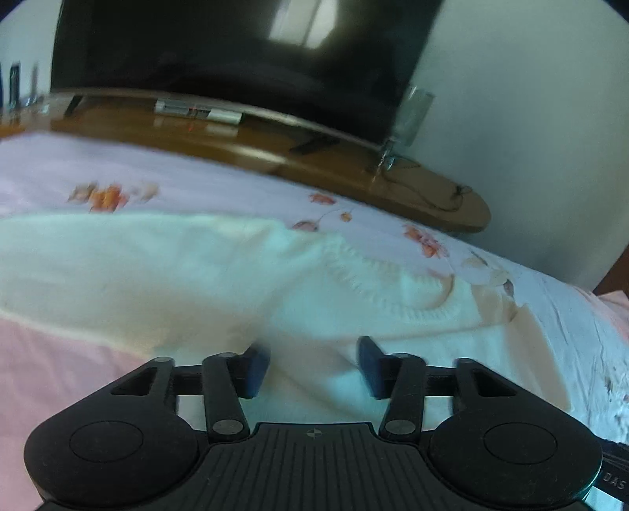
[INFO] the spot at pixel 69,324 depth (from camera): 14.7 cm
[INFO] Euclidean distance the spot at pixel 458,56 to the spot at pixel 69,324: 120.7 cm
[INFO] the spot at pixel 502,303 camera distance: 31.1 cm
